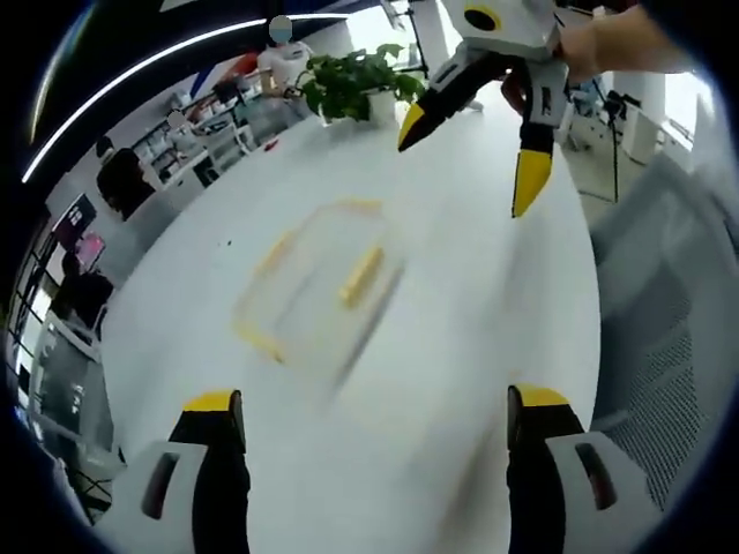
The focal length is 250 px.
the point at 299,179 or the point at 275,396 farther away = The point at 299,179
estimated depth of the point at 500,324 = 21.0 centimeters
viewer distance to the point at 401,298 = 25.8 centimeters
